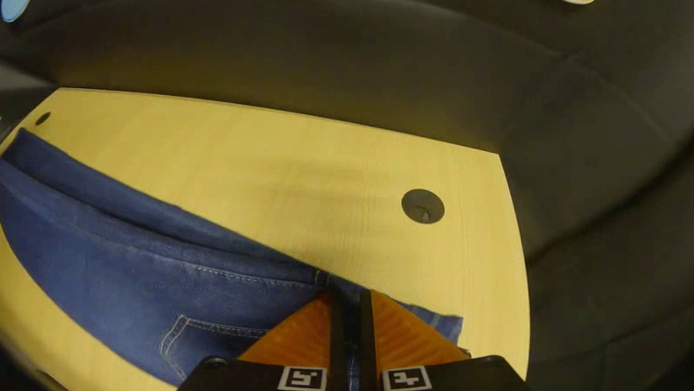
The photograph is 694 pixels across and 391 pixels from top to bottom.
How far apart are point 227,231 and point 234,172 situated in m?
0.10

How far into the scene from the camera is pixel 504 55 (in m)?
0.22

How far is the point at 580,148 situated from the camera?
303 mm

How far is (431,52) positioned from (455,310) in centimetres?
30.5

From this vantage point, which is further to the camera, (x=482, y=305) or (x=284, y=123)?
(x=284, y=123)

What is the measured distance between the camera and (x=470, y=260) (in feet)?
0.94

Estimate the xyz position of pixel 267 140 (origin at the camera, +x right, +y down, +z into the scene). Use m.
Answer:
(-0.106, -0.081, 0.353)

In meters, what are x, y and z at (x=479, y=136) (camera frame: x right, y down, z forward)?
(0.194, -0.094, 0.368)

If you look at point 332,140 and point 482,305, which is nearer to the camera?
point 482,305

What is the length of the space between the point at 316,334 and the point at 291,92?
33.4 cm

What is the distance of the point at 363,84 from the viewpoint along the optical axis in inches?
12.39

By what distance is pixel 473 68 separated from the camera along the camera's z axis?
0.25 meters

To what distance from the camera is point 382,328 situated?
0.11m

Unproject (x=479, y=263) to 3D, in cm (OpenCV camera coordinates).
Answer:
(15.0, 9.1, 28.7)

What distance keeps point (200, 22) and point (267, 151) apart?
0.680ft

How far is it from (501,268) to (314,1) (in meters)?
0.39

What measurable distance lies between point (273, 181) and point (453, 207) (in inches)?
8.76

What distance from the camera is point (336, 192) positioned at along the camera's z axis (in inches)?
12.60

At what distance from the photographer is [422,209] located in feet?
1.06

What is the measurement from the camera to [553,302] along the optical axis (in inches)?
14.65
